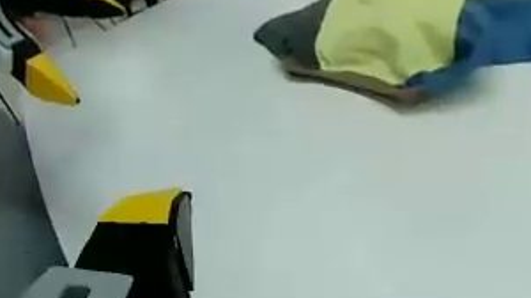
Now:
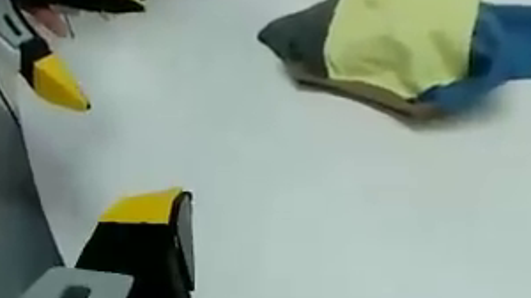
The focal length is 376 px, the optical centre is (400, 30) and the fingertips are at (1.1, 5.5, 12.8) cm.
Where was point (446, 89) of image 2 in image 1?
[432, 74]
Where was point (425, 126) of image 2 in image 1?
[412, 110]
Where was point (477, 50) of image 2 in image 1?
[462, 37]
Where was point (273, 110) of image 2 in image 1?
[267, 106]
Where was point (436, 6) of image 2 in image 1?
out of view
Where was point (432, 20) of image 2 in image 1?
[420, 12]
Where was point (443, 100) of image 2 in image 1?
[428, 84]
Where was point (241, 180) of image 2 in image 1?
[234, 167]
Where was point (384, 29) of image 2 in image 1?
[374, 21]
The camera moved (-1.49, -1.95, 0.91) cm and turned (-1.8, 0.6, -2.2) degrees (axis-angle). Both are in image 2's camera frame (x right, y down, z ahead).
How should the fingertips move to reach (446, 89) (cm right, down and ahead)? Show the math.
In image 1: (432, 74)
Lens distortion: small
With the camera's turn undone = (432, 74) rotated by (1.8, -0.6, 2.2) degrees = (426, 63)
Parallax in y = 63 - 89 = -26 px
Pixels from centre = 63 - 30 = 33 px
Depth = (focal length × move down - pixels from centre × move ahead) / parallax = (376 × (-1.95) - 33 × 0.91) / (-26) = (-733.2 - 30.03) / (-26) = -763.23 / (-26) = 29.4 cm
Right of the camera = (x - centre x) × depth / focal length = (446 - 400) × 29.4 / 376 = 3.6 cm
Down from the camera = (y - centre y) × depth / focal length = (89 - 30) × 29.4 / 376 = 4.6 cm
Offset = (right, down, depth) - fingertips = (3.6, 4.6, 29.4) - (1.1, 5.5, 12.8) = (2.5, -0.9, 16.6) cm
Between the fingers? no
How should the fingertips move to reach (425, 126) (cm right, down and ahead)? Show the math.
In image 1: (412, 110)
Lens distortion: small
With the camera's turn undone = (412, 110) rotated by (1.8, -0.6, 2.2) degrees = (405, 98)
Parallax in y = 98 - 126 = -28 px
Pixels from centre = 98 - 30 = 68 px
Depth = (focal length × move down - pixels from centre × move ahead) / parallax = (376 × (-1.95) - 68 × 0.91) / (-28) = (-733.2 - 61.88) / (-28) = -795.08 / (-28) = 28.4 cm
Right of the camera = (x - centre x) × depth / focal length = (425 - 400) × 28.4 / 376 = 1.9 cm
Down from the camera = (y - centre y) × depth / focal length = (126 - 30) × 28.4 / 376 = 7.3 cm
Offset = (right, down, depth) - fingertips = (1.9, 7.3, 28.4) - (1.1, 5.5, 12.8) = (0.8, 1.8, 15.6) cm
Between the fingers? no
